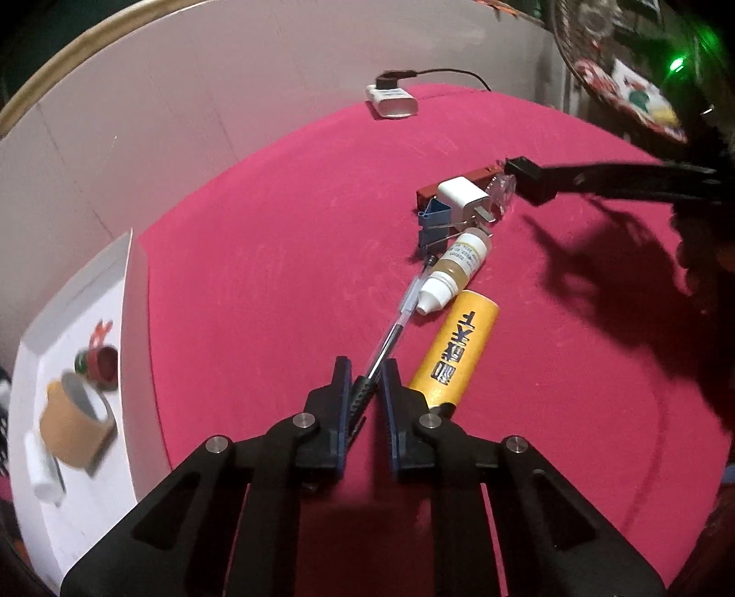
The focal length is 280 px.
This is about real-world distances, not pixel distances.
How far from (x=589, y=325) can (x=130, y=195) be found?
0.447 m

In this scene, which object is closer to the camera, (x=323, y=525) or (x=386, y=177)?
(x=323, y=525)

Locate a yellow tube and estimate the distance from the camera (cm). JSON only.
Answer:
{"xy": [455, 354], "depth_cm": 11.9}

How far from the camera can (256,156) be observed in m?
0.318

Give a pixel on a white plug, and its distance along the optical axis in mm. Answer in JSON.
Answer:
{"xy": [462, 199], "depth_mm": 160}

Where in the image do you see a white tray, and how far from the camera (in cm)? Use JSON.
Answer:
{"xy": [133, 293], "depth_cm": 16.2}

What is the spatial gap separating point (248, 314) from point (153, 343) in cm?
8.6

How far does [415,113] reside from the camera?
1.057 ft

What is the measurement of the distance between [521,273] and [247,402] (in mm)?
173

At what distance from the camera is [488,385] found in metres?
0.120

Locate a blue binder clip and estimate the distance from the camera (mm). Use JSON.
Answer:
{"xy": [434, 229], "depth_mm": 154}

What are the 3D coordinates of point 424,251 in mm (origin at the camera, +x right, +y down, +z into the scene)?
(37, -30, 165)

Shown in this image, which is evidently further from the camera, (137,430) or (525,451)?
(137,430)

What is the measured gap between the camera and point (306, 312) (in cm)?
16.1

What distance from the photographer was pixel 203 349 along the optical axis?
0.512 ft

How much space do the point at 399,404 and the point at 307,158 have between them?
283 mm

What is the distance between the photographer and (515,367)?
4.82 inches

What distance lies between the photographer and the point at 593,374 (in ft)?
0.359

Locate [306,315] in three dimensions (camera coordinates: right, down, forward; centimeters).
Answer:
(-3.3, 0.8, 16.0)

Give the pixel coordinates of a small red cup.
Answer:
(104, 368)

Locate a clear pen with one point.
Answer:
(395, 334)

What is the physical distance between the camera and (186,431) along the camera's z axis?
125 millimetres

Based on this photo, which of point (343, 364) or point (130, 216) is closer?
point (343, 364)
